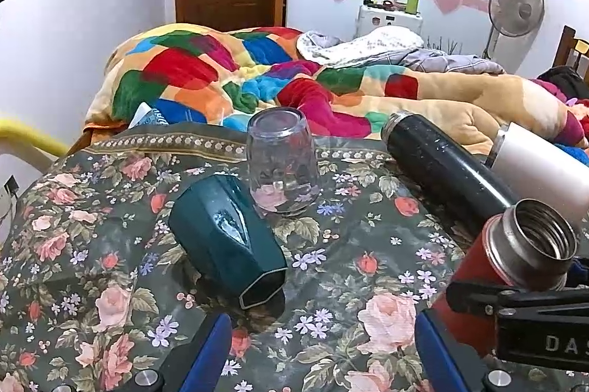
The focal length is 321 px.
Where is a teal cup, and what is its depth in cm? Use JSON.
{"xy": [230, 241], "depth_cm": 20.5}
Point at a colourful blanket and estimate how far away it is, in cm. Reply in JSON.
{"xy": [271, 75], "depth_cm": 75.2}
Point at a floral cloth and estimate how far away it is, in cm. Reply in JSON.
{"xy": [324, 366], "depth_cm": 20.7}
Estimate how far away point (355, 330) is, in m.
0.227
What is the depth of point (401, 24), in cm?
146.9
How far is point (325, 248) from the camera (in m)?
0.276
